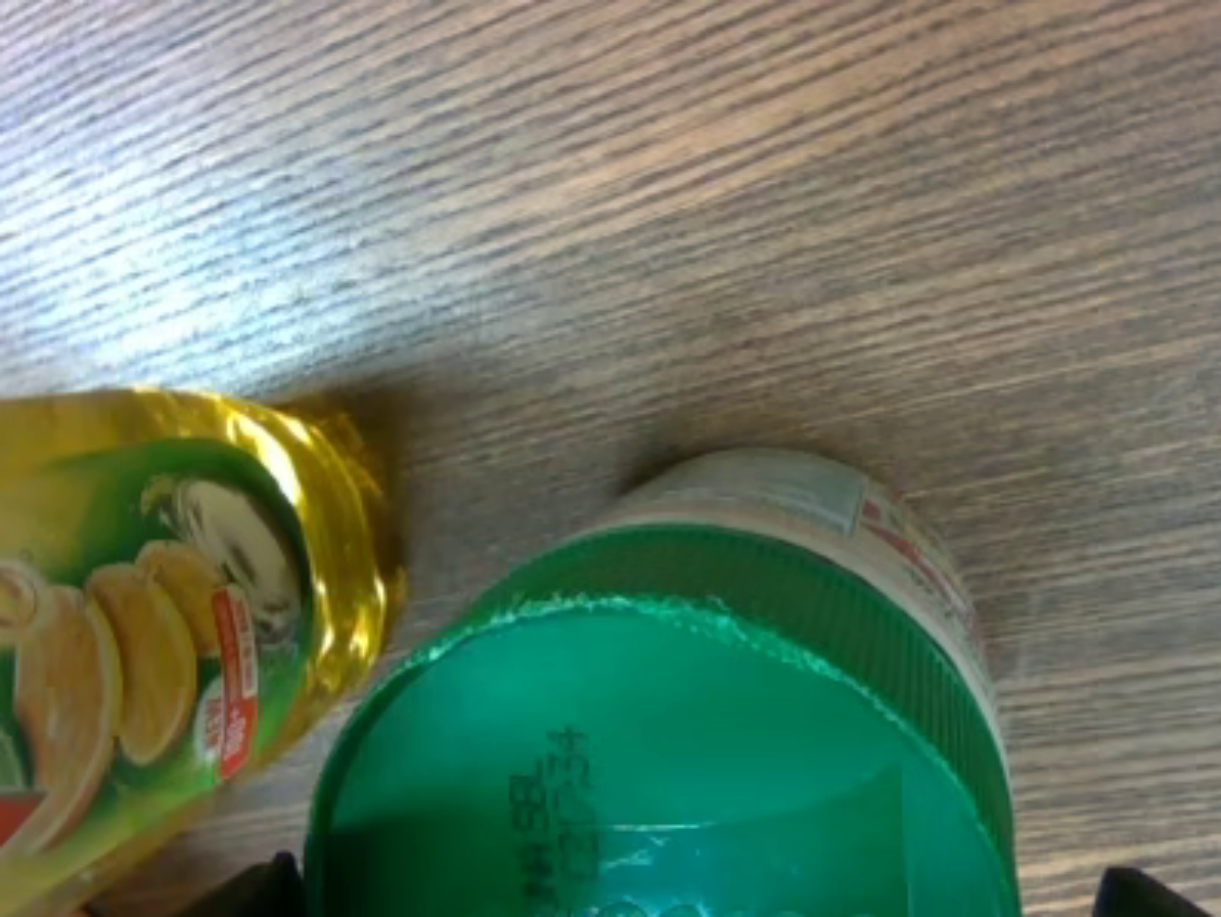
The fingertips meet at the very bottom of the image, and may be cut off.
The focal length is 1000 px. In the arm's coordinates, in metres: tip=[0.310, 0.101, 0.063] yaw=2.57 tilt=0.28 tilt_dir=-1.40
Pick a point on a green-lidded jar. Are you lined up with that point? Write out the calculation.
Green-lidded jar: pixel (658, 875)
Going straight down, the gripper lands at: (693, 915)
Gap right in the image ≈ -0.001 m
Gap up in the image ≈ 0.009 m
Image right, in the arm's axes = (cos(yaw), sin(yaw)) = (cos(2.57), sin(2.57)) = (-0.841, 0.541)
Image up, in the arm's axes = (-sin(yaw), cos(yaw)) = (-0.541, -0.841)
Move = gap right · image right + gap up · image up = -0.001 · (-0.841, 0.541) + 0.009 · (-0.541, -0.841) = (-0.004, -0.008) m
Goal = tip + move = (0.310, 0.101) + (-0.004, -0.008) = (0.306, 0.093) m
Length of the move = √((-0.004)² + (-0.008)²) = 0.009 m
Lined up (within 0.02 m)? 0.009 < 0.02, so yes
